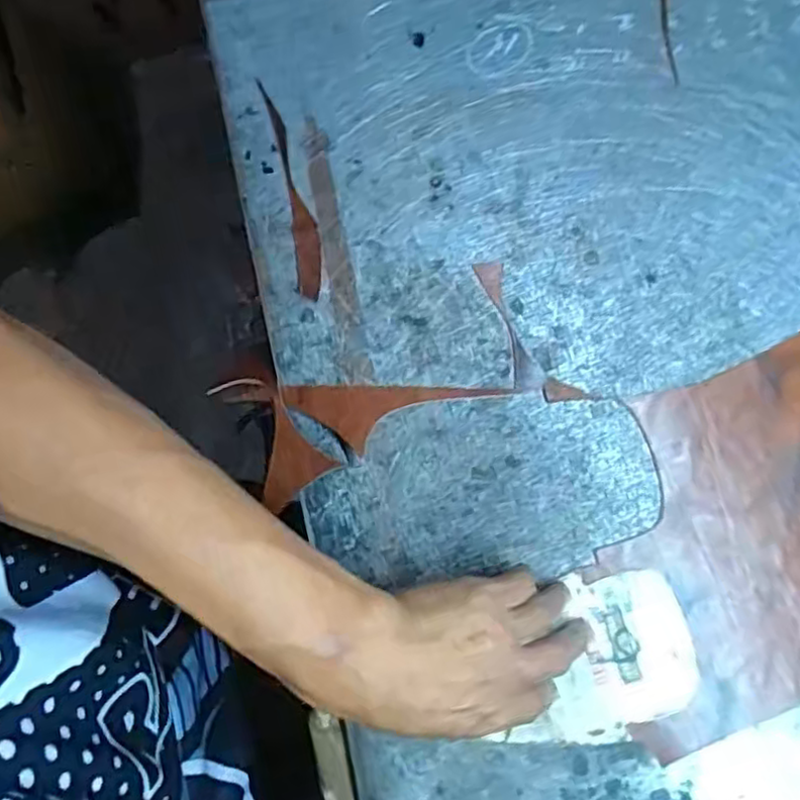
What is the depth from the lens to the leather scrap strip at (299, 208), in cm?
44.4
